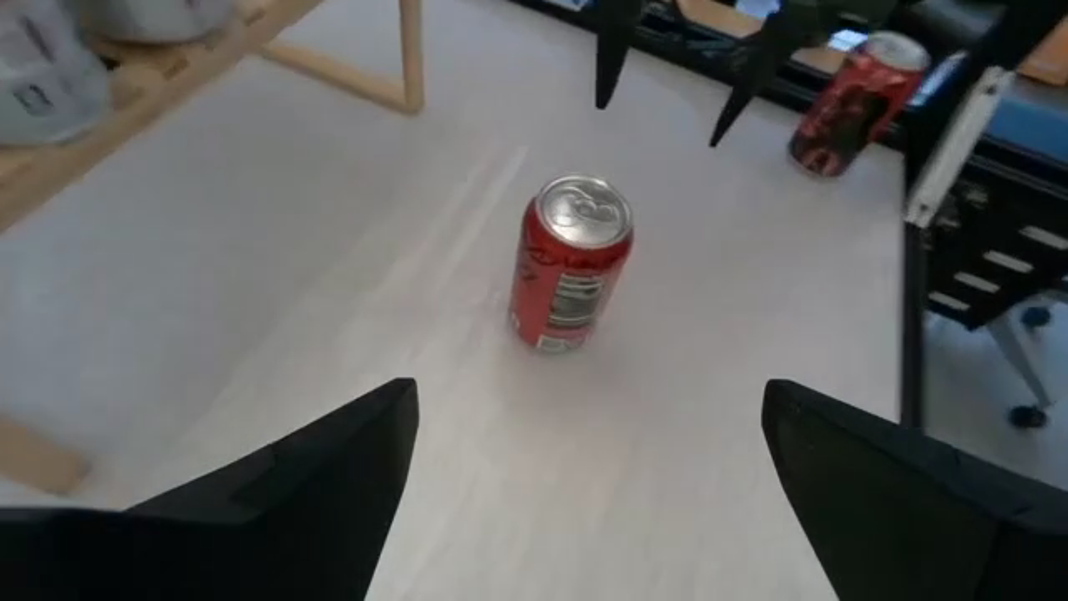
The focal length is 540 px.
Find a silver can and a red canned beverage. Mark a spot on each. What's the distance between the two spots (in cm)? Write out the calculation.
Silver can: at (161, 25), depth ≈ 23.6 cm
Red canned beverage: at (861, 101), depth ≈ 46.8 cm
Gap across the image ≈ 45.3 cm
Depth gap = 46.8 - 23.6 = 23.2 cm
Distance = √(gap across the image² + depth gap²) = √(45.3² + 23.2²) = 50.9 cm
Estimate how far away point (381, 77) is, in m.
0.520
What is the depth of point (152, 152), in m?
0.431
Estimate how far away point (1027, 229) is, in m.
0.591
